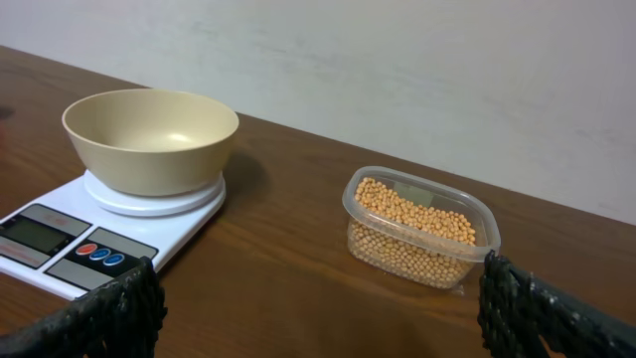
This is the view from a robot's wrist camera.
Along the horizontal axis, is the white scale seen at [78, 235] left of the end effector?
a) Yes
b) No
a) Yes
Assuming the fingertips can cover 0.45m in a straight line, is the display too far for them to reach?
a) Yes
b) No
b) No
